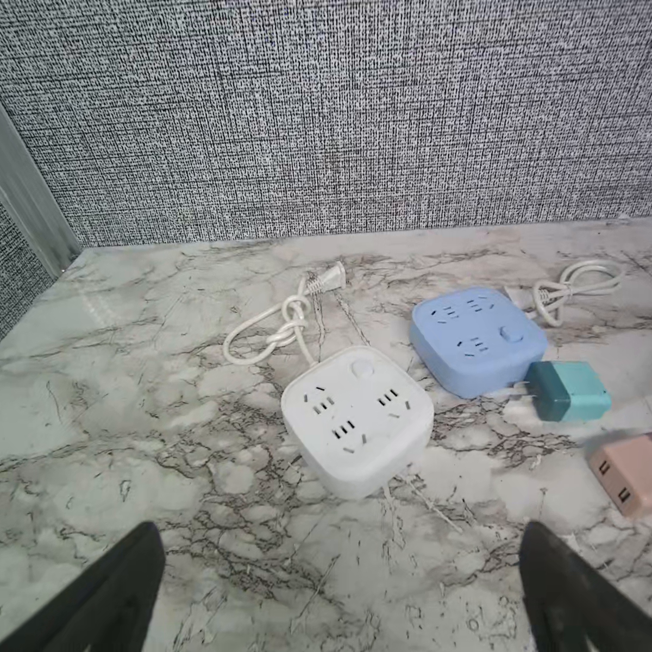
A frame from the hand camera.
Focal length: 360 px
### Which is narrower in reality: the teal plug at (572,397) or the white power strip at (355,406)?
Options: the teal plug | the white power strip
the teal plug

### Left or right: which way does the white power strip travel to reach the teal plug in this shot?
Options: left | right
right

